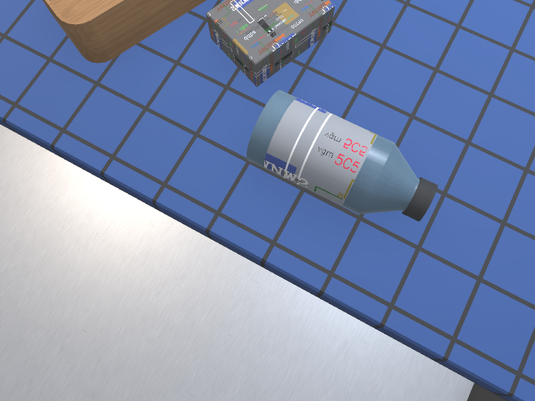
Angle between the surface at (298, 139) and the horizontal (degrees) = 20
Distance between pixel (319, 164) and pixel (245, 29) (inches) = 5
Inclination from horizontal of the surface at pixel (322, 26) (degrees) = 90
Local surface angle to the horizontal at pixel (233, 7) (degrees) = 0
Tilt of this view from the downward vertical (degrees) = 17
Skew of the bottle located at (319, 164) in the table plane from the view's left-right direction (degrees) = 28
